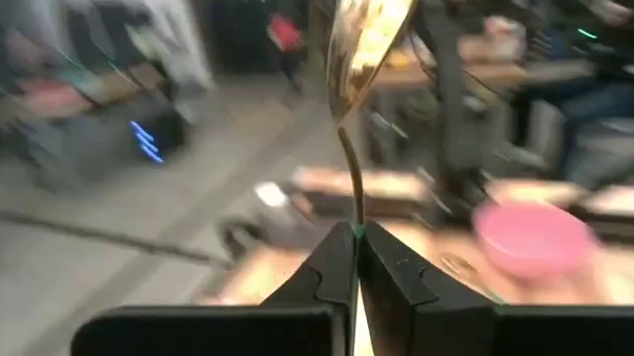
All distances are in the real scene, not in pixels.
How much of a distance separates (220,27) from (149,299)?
4.483 meters

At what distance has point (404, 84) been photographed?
1.859 metres

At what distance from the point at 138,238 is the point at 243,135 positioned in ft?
6.353

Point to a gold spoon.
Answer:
[365,39]

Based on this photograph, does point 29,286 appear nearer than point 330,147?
Yes

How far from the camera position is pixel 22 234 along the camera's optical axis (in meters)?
2.779

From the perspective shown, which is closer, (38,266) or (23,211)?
(38,266)

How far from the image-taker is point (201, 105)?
5.358m

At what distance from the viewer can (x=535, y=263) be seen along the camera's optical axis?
45.4 centimetres

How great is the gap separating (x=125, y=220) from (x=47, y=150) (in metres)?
1.401

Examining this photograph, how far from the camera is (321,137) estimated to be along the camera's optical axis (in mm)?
3698

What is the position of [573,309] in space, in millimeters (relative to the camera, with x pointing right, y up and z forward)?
(27, -14, 34)

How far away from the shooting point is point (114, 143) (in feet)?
12.606

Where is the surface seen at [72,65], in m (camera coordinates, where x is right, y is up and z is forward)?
(-2.647, 1.217, 3.718)

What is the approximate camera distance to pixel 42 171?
345.9cm

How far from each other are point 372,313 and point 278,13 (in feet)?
17.597

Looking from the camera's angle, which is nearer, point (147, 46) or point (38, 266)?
point (38, 266)

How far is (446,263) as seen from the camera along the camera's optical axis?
57.5 cm
